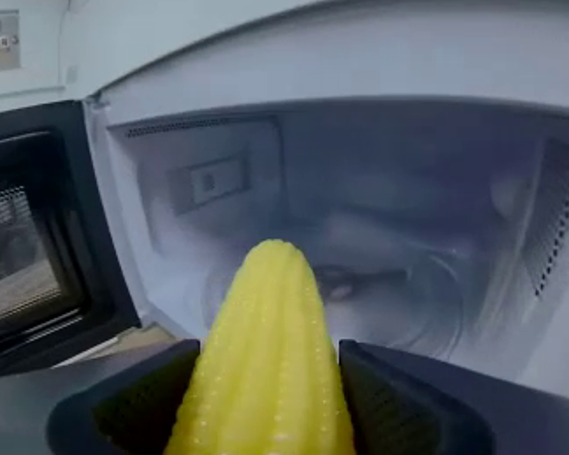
The z-distance from the camera to the open white microwave near column 406, row 234 is 13 in.
Of the two, pixel column 297, row 187 and pixel column 324, row 88, the one nearest the camera is pixel column 324, row 88.
By my estimate, pixel column 185, row 199 is 12 in from the camera.
The 3D distance between pixel column 341, row 273 and the open white microwave near column 406, row 234 comes to 5 in.
From the camera's viewpoint, the closer of pixel column 267, row 178 and pixel column 341, row 273 is pixel column 341, row 273.
